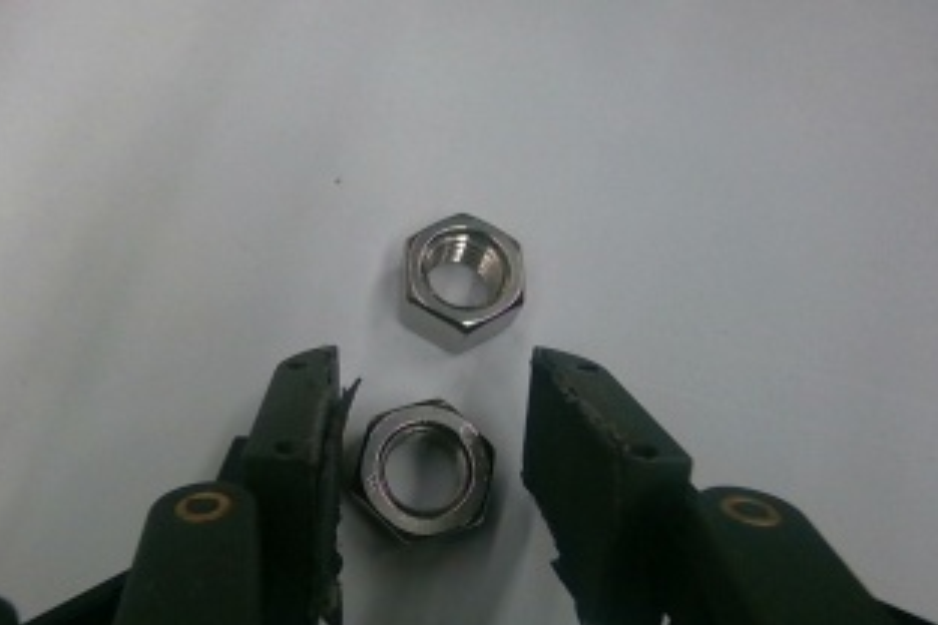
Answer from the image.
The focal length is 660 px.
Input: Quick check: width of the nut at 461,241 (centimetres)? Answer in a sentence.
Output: Measured across, the nut at 461,241 comes to 2.1 centimetres.
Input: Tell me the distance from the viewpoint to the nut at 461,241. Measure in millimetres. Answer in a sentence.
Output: In camera coordinates, the nut at 461,241 has a depth of 118 millimetres.
